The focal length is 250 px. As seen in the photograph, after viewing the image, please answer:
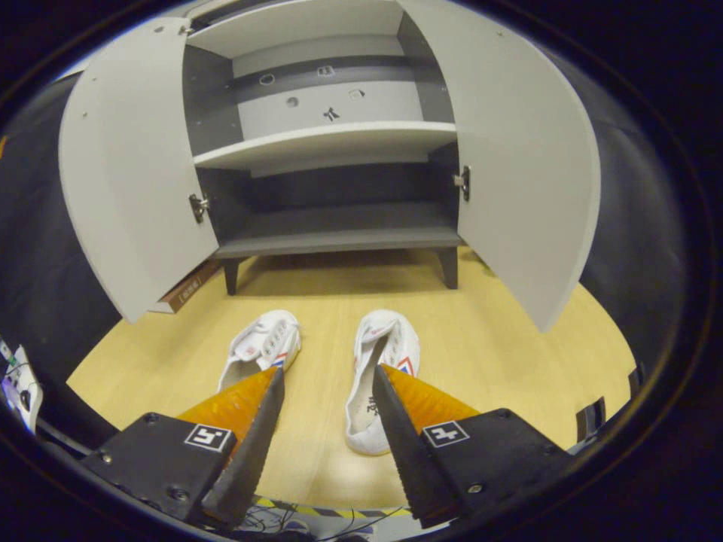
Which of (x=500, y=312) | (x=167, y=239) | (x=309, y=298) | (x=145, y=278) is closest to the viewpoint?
(x=145, y=278)

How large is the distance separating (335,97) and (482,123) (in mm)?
439

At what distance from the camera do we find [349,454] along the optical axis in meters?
0.19

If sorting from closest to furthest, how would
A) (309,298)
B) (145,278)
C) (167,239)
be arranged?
1. (145,278)
2. (167,239)
3. (309,298)

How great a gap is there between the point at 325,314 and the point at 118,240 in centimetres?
35.1

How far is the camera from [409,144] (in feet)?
1.32

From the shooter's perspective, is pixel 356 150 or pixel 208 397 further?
pixel 356 150

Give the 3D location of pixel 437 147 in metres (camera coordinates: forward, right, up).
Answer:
(0.424, 0.171, 0.286)

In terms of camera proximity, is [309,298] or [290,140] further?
[309,298]

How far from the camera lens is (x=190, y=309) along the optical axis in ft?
1.39

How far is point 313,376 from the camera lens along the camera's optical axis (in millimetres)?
290

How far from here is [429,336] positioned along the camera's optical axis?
0.35 metres

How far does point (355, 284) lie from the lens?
481mm

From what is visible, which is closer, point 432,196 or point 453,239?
point 453,239

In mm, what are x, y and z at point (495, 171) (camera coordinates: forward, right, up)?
(233, 166, 133)

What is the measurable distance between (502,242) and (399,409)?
0.799ft

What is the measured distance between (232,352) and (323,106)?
0.64 metres

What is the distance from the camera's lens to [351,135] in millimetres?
321

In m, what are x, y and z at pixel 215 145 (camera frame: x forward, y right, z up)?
(0.384, -0.299, 0.316)

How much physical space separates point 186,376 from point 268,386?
0.29 metres

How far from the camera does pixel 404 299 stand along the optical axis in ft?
1.42

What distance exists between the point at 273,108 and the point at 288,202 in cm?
31.7

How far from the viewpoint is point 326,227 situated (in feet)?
1.51
